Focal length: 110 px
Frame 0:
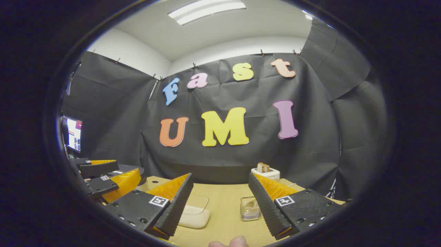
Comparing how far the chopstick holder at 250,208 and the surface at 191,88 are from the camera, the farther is the surface at 191,88.
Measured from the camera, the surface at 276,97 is 74.7 cm away.
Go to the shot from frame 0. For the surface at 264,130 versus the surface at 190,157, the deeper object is the surface at 190,157.
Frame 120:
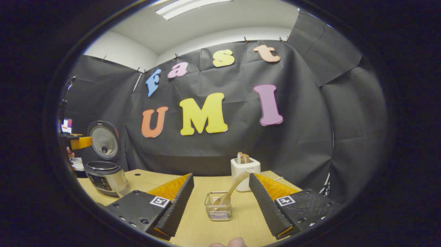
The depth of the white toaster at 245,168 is 47.3 cm.
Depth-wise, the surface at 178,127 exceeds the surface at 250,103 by 13.5 cm.
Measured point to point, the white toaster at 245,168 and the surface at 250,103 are 47.0 cm apart.
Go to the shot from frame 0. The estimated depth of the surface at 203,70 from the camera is 107.6 cm.
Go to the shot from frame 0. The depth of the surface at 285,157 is 68.1 cm.
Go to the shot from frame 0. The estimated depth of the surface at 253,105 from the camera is 80.0 cm.
